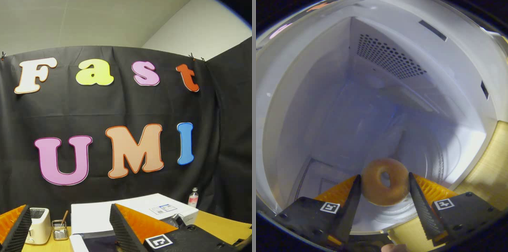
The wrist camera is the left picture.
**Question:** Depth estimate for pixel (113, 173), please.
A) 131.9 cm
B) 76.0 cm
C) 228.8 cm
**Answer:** B) 76.0 cm

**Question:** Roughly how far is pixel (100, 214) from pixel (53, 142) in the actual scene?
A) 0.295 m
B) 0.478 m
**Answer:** B) 0.478 m

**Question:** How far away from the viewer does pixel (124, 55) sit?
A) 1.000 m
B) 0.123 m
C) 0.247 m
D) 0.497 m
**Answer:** A) 1.000 m

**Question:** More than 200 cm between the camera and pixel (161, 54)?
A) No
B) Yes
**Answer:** A) No

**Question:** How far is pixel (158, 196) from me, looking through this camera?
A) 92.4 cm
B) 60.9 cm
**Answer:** B) 60.9 cm

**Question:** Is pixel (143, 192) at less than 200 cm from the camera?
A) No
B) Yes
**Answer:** B) Yes

